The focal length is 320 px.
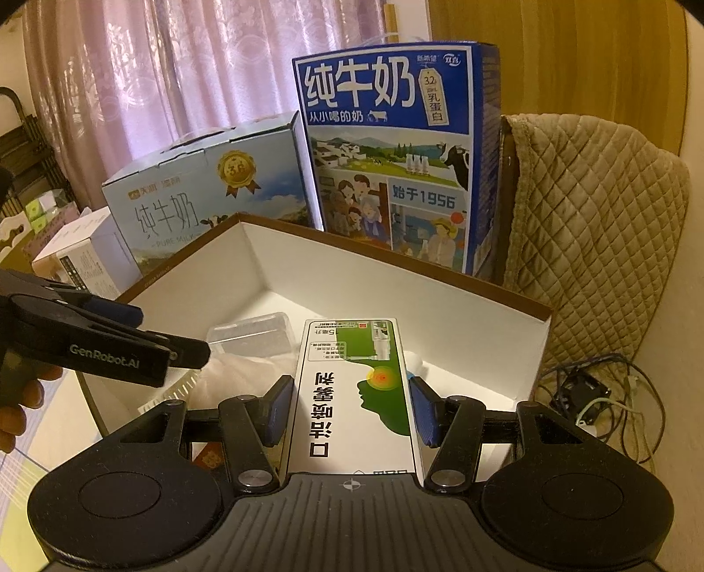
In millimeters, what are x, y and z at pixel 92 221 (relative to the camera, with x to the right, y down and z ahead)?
(-446, -141, 423)

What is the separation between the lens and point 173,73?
936 millimetres

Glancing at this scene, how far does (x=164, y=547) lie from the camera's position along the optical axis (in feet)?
0.112

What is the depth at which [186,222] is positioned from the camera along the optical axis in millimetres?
379

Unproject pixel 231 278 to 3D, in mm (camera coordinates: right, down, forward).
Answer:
(-147, -32, 382)

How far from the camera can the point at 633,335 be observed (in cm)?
51.0

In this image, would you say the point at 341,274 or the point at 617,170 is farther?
the point at 617,170

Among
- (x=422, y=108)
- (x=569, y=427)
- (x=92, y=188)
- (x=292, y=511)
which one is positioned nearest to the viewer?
(x=292, y=511)

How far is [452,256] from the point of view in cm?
36.8

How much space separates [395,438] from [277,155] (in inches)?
12.80

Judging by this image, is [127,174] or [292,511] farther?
[127,174]

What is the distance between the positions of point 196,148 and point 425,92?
258 millimetres

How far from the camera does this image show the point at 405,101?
10.97 inches

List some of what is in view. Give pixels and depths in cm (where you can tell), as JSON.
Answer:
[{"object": "case", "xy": [251, 335]}, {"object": "cloth", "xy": [247, 374], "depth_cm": 26.7}, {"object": "box", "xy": [440, 282], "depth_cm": 24.0}]

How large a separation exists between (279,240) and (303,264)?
3.8cm

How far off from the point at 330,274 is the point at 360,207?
0.131 meters

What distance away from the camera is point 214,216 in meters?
0.379

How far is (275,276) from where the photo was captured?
396 millimetres
